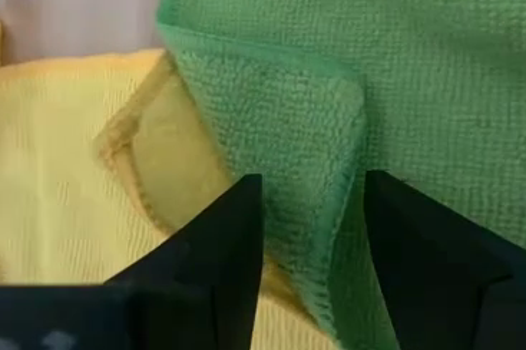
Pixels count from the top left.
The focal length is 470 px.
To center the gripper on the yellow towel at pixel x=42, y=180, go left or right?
Left.
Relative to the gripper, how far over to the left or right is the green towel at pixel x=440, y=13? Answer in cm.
2.6 cm to the right.
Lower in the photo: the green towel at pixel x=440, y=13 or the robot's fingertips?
The robot's fingertips.
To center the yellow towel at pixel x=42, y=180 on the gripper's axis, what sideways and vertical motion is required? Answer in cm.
9.9 cm to the left, then 3.1 cm down.
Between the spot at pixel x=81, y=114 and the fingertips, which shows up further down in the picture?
The fingertips.
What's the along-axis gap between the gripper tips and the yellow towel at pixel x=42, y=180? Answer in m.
0.064 m.
